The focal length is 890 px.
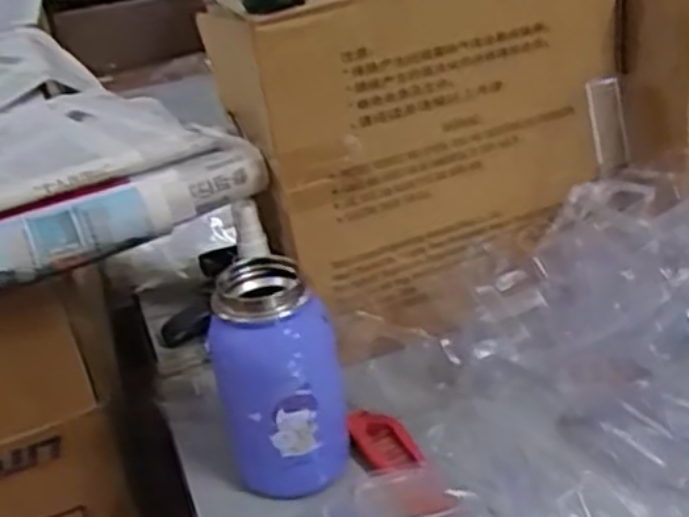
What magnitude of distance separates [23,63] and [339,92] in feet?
1.922

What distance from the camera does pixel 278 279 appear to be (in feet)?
1.836

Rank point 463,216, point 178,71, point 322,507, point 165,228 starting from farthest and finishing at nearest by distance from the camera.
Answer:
point 178,71
point 463,216
point 165,228
point 322,507

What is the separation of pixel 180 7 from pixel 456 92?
0.959 metres

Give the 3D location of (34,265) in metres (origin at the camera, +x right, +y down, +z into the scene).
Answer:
(-0.190, 0.004, 0.570)

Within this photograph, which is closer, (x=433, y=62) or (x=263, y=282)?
(x=263, y=282)

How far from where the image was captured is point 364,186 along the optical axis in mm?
635

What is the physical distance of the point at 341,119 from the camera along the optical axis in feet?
2.005

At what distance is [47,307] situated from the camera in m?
0.656

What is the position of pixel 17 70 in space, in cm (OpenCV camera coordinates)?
(-36.4, -21.0, 103.8)

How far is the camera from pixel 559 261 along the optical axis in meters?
0.665

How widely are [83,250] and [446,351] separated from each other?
0.269 metres

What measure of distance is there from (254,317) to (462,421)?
0.191 m

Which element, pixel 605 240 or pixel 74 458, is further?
pixel 74 458

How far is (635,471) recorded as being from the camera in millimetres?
530

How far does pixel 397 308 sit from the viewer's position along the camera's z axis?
686 millimetres

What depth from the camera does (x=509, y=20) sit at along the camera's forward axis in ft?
2.051

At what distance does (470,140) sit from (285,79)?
0.143 m

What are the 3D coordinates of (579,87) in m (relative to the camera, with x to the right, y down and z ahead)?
(0.177, -0.129, 0.666)

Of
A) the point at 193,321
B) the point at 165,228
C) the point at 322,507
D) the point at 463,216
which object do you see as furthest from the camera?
the point at 193,321

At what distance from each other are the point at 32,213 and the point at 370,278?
0.236m

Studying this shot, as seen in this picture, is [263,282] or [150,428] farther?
[150,428]

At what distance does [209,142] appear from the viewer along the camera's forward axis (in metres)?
0.645
